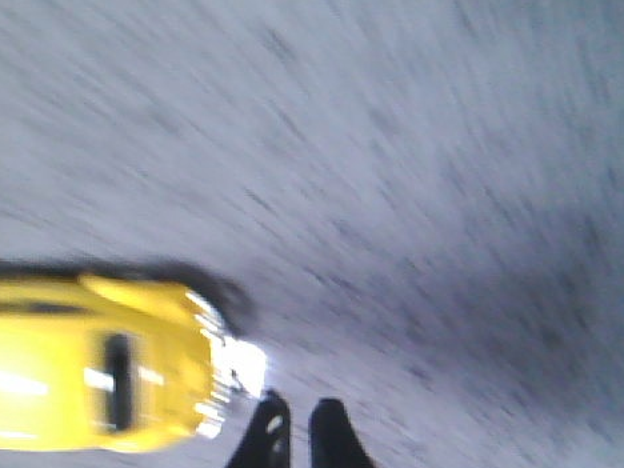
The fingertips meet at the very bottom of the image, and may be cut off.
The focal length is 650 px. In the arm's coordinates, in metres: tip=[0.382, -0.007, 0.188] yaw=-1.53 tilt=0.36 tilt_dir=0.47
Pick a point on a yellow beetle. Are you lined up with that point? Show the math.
Yellow beetle: at (83, 359)
Spot straight below the gripper: (331, 368)
Gap right in the picture ≈ -0.064 m
Gap up in the picture ≈ 0.008 m
Picture right, in the arm's axes = (cos(yaw), sin(yaw)) = (cos(-1.53), sin(-1.53)) = (0.041, -0.999)
Picture up, in the arm's axes = (-sin(yaw), cos(yaw)) = (0.999, 0.041)
Move = gap right × picture right + gap up × picture up = -0.064 × (0.041, -0.999) + 0.008 × (0.999, 0.041) = (0.005, 0.064) m
Goal = tip + move = (0.382, -0.007) + (0.005, 0.064) = (0.387, 0.057) m
Length of the move = √(0.005² + 0.064²) = 0.064 m
Lined up (within 0.02 m)? 0.064 ≥ 0.02, so no
